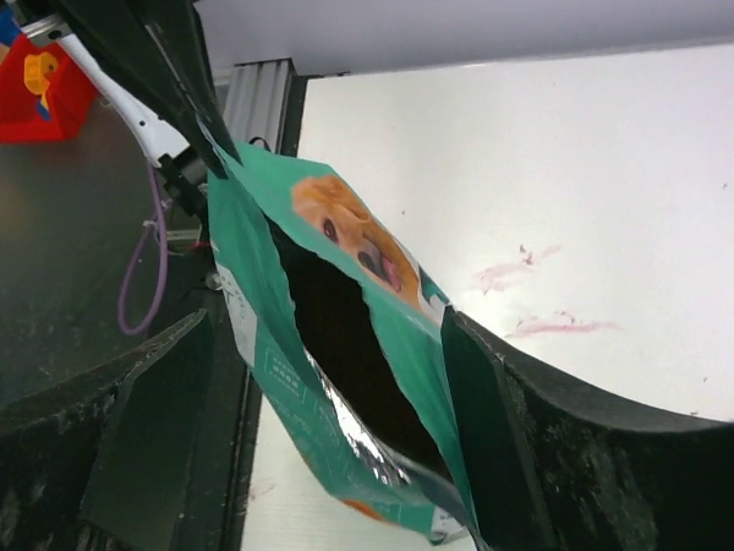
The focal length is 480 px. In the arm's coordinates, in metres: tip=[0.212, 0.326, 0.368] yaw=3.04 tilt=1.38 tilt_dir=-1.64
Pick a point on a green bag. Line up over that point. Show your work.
Green bag: pixel (284, 213)
Going straight down, the gripper lands at: (396, 459)
Offset right in the image ≈ -0.026 m
Offset up in the image ≈ 0.070 m
Image right, in the arm's axes = (cos(yaw), sin(yaw)) = (cos(3.04), sin(3.04)) = (-0.995, 0.101)
Image up, in the arm's axes = (-sin(yaw), cos(yaw)) = (-0.101, -0.995)
Move = offset right · image right + offset up · image up = -0.026 · (-0.995, 0.101) + 0.070 · (-0.101, -0.995) = (0.019, -0.072) m
New position = tip + move = (0.212, 0.326) + (0.019, -0.072) = (0.231, 0.254) m
Length of the move = √(0.019² + (-0.072)²) = 0.074 m
Lined up before the move (within 0.02 m)? 0.074 ≥ 0.02, so no
